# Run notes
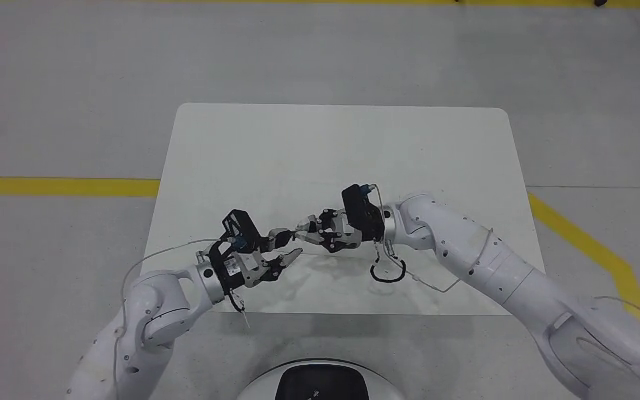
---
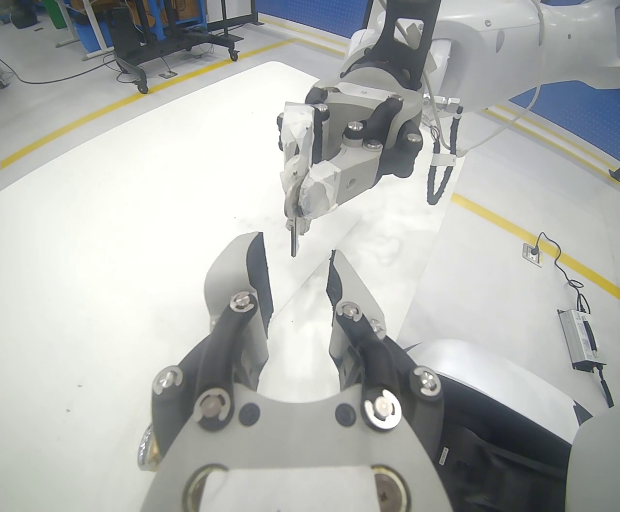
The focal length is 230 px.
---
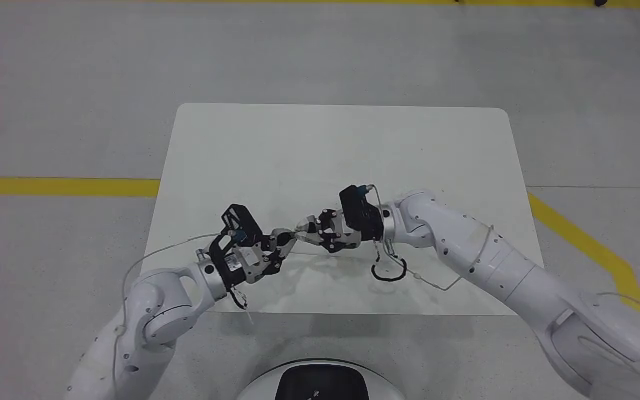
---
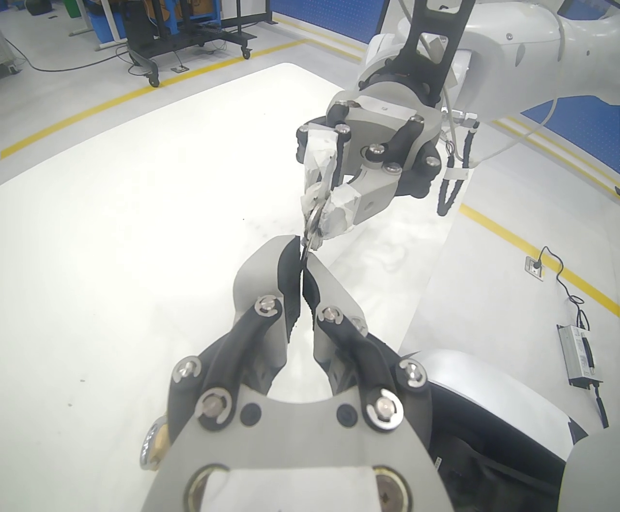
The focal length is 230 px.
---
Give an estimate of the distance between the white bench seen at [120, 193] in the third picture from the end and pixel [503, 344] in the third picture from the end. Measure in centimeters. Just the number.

139.4

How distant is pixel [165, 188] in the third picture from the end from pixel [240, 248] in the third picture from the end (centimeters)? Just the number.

32.0

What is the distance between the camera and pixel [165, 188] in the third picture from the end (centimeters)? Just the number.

35.4

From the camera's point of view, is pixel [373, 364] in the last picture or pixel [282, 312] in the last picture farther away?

pixel [282, 312] in the last picture

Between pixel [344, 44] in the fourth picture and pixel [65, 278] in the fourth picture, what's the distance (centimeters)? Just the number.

360.2

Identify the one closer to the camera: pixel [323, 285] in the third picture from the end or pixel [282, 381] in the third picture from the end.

pixel [282, 381] in the third picture from the end

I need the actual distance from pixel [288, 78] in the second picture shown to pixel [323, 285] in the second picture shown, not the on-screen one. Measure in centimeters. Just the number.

59.8

